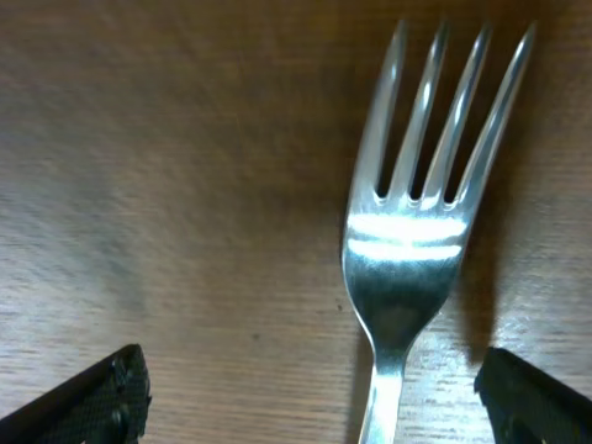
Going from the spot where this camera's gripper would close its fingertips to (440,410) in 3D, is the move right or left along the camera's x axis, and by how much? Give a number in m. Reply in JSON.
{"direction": "right", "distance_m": 0.035}

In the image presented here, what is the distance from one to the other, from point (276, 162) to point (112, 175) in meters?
0.039

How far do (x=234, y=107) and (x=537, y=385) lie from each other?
0.257 feet

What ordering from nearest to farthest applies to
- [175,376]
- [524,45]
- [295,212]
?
1. [524,45]
2. [295,212]
3. [175,376]

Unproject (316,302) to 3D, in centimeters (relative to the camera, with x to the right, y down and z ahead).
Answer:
(0.5, 2.0, 9.8)

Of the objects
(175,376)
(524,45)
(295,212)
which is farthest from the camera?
(175,376)

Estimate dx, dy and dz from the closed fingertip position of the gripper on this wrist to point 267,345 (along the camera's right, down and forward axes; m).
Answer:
(-0.011, -0.002, 0.011)

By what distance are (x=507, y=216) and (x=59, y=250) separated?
107mm

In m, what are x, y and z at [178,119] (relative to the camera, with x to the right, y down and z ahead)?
(-0.025, -0.022, 0.085)

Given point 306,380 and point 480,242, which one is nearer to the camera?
point 480,242

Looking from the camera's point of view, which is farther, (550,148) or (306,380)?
(306,380)

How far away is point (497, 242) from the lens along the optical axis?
8.5 cm

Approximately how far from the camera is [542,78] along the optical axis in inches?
2.81

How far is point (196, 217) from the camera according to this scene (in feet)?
0.308

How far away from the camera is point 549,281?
0.285 ft

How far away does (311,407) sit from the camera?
0.112 metres

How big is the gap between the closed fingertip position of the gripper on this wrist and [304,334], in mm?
10

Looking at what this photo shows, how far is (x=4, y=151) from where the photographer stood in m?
0.095

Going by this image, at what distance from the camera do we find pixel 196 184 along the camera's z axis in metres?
0.091

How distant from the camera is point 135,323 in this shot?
110mm

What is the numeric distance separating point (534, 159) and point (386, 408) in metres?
0.070

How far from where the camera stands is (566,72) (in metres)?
0.070

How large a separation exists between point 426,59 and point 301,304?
61 mm

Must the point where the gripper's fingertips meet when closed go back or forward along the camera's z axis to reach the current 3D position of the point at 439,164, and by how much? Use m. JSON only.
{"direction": "back", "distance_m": 0.018}

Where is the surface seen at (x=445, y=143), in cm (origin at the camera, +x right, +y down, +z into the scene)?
(2.9, -1.5, 7.6)

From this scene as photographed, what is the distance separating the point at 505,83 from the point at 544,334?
0.196 ft

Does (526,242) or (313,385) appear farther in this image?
(313,385)
